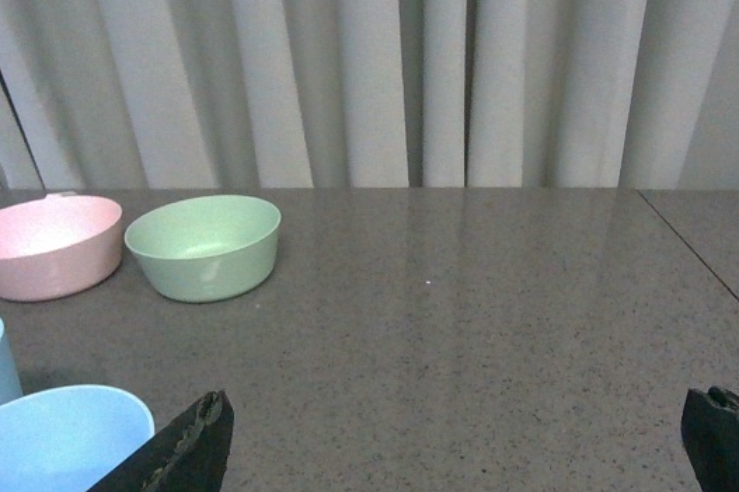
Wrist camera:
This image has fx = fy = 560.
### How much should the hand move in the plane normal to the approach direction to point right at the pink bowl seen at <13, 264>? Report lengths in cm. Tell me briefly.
Move 28.0 centimeters left and 11.8 centimeters down.

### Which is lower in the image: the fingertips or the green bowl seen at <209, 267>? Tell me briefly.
In the image, the fingertips appear lower than the green bowl seen at <209, 267>.

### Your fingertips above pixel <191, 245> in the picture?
No.

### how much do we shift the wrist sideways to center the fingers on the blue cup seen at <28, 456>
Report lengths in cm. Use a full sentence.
Measured left/right from the fingertips, the blue cup seen at <28, 456> sits 14.8 centimeters left.

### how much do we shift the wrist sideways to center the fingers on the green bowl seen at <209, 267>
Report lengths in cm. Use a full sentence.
Measured left/right from the fingertips, the green bowl seen at <209, 267> sits 14.0 centimeters left.

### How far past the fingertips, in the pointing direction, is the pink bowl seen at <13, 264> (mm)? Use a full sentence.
To be level with the pink bowl seen at <13, 264>, the gripper must still advance 266 millimeters.

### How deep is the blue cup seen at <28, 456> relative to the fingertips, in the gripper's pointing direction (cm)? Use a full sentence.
Along the gripper's pointing direction, the blue cup seen at <28, 456> lies ahead of the fingertips by 7.1 centimeters.

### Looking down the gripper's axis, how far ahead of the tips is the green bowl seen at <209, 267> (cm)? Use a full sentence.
The approach depth from the fingertips to the green bowl seen at <209, 267> is about 26.6 centimeters.

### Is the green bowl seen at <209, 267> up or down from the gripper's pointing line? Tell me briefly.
The gripper should go down.

